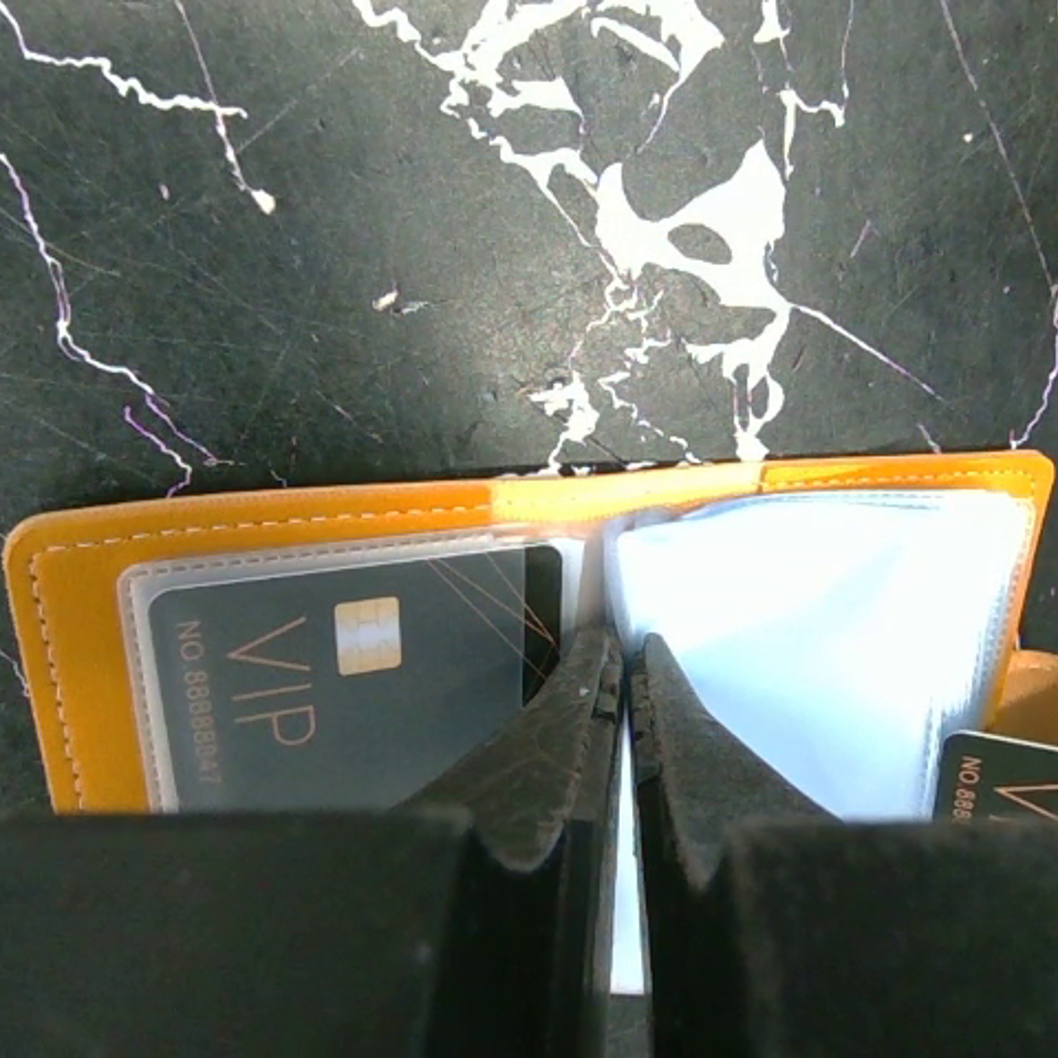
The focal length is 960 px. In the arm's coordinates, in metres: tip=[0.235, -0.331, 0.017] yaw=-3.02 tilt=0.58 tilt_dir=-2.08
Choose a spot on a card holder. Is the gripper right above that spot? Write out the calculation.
Card holder: at (87, 640)
Spot straight below the gripper: (614, 640)
Gap right in the picture ≈ -0.070 m
Gap up in the picture ≈ 0.018 m
Picture right, in the arm's axes = (cos(yaw), sin(yaw)) = (cos(-3.02), sin(-3.02)) = (-0.993, -0.121)
Picture up, in the arm's axes = (-sin(yaw), cos(yaw)) = (0.121, -0.993)
Move = gap right × picture right + gap up × picture up = -0.070 × (-0.993, -0.121) + 0.018 × (0.121, -0.993) = (0.072, -0.009) m
Target = tip + move = (0.235, -0.331) + (0.072, -0.009) = (0.307, -0.340) m
Distance to move = √(0.072² + (-0.009)²) = 0.073 m
Lined up (within 0.02 m)? 0.073 ≥ 0.02, so no
